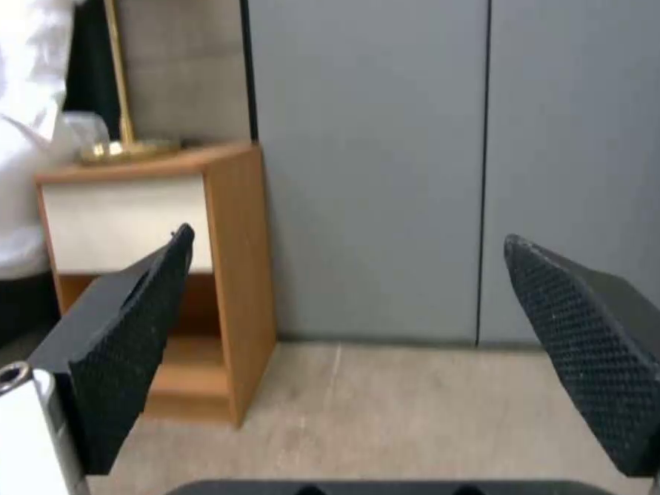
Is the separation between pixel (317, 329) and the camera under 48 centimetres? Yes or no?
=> no
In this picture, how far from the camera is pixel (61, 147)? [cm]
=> 76.8 centimetres
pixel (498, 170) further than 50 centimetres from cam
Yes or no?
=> yes
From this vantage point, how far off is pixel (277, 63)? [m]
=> 0.868 metres
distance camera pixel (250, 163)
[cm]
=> 84.0 centimetres
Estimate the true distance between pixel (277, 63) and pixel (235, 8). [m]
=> 0.138 metres
